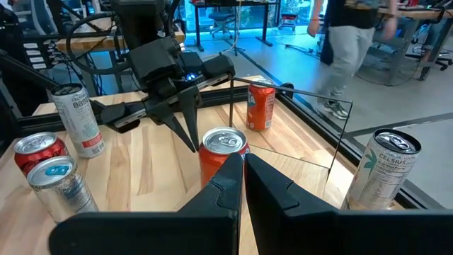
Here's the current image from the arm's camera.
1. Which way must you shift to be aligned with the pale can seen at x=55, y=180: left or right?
Left!
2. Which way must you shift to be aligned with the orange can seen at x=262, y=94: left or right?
Right!
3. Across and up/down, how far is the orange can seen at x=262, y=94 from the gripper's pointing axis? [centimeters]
Move 7.6 cm right and 6.2 cm down.
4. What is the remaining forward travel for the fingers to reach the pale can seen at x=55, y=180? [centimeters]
13.9 cm in the pointing direction.
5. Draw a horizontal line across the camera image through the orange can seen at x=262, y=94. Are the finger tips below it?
Yes.
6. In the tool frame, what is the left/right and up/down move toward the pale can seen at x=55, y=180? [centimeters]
Go 21.3 cm left and 10.2 cm down.
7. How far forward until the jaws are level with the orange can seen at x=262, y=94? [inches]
17.0 in from the fingertips.
